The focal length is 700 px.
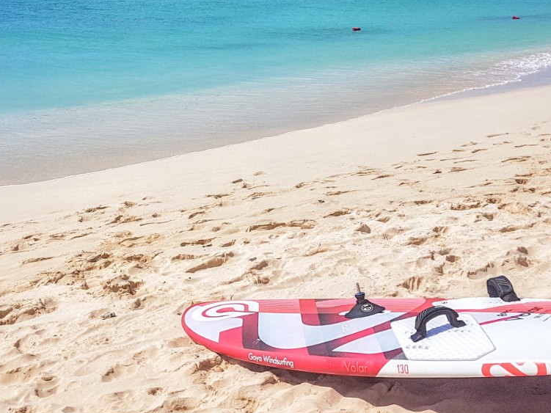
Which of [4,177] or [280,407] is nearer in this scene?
[280,407]

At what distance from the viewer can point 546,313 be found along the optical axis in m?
3.61

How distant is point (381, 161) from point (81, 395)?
4.99 m

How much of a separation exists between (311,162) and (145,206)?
212cm

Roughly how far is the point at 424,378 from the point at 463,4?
1334 inches

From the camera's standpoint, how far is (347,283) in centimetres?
466

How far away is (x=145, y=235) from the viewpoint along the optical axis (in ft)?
19.2

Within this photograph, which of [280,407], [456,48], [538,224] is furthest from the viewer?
[456,48]

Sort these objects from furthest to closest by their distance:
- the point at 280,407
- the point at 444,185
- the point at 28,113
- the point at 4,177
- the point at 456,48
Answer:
the point at 456,48 → the point at 28,113 → the point at 4,177 → the point at 444,185 → the point at 280,407

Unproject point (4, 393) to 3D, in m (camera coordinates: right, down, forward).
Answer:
(-1.38, 0.94, 3.63)

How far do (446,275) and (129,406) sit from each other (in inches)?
85.9

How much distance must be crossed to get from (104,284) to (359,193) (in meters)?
2.69

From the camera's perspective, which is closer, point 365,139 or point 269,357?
point 269,357

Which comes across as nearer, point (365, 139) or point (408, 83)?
point (365, 139)

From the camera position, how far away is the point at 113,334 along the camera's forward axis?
416 centimetres

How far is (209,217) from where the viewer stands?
20.3 ft

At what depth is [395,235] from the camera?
535 cm

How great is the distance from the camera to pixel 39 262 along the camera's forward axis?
17.7 feet

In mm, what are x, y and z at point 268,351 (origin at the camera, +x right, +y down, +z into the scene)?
(-39, 731, 3715)

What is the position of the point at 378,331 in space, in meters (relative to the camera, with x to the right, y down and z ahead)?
(0.52, 0.63, 3.72)

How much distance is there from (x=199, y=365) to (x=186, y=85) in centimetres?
1173

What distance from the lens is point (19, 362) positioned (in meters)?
3.90

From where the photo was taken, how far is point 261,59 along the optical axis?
18.4 metres
